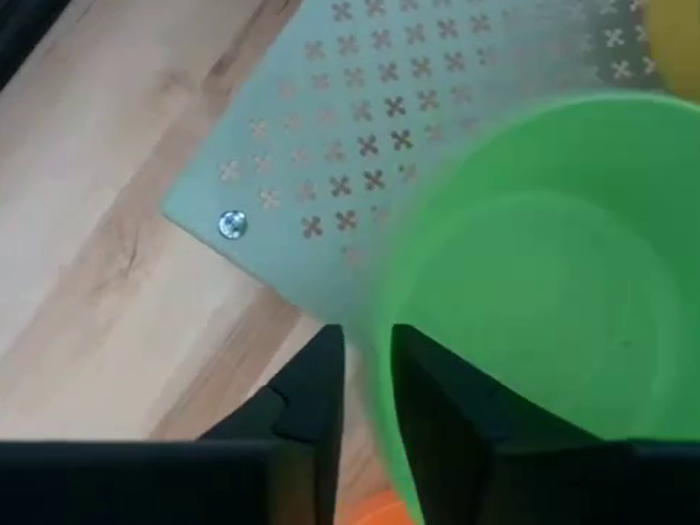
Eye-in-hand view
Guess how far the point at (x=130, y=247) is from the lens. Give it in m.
0.273

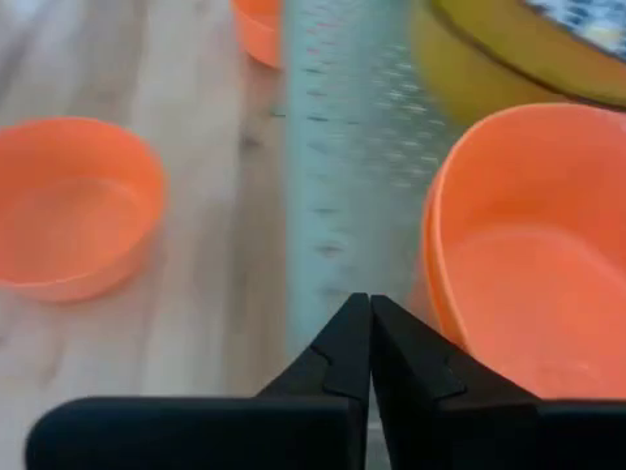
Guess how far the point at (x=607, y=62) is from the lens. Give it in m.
0.118

